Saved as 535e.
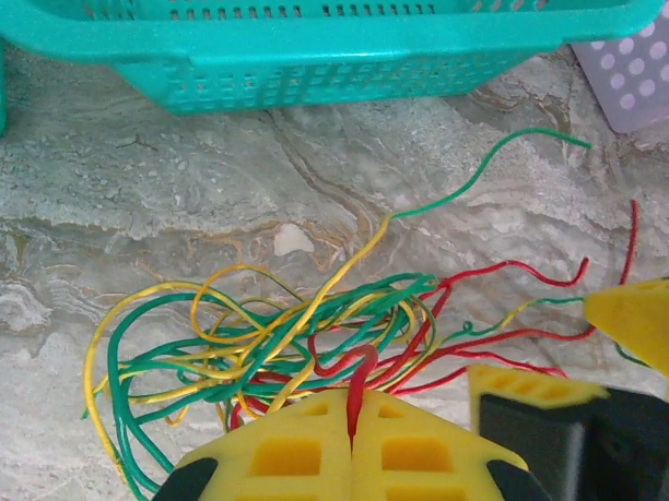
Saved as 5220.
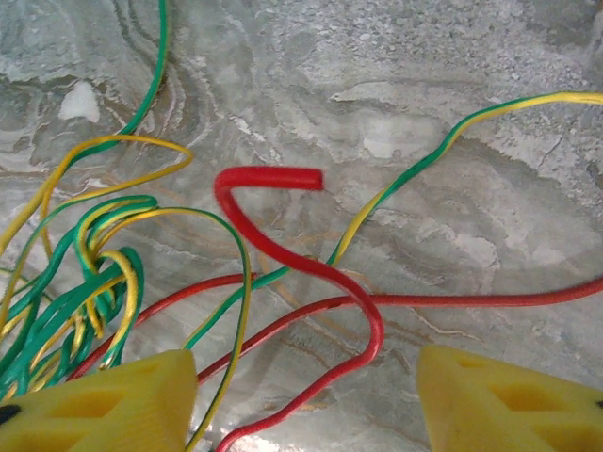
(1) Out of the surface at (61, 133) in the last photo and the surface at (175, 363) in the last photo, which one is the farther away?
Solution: the surface at (61, 133) in the last photo
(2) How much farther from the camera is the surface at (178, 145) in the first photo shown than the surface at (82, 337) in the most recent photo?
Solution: 11.4 centimetres
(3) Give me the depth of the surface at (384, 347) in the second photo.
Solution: 11.4 centimetres
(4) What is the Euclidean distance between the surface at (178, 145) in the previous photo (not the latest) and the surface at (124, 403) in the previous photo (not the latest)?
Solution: 13.4 centimetres
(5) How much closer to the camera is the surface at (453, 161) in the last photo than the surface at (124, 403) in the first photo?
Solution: 8.1 centimetres
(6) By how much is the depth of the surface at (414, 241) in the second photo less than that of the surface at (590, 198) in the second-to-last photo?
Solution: 15.9 centimetres
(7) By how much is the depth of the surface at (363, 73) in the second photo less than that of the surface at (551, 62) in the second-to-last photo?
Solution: 16.7 centimetres
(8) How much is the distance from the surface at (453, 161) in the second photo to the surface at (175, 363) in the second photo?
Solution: 9.7 centimetres
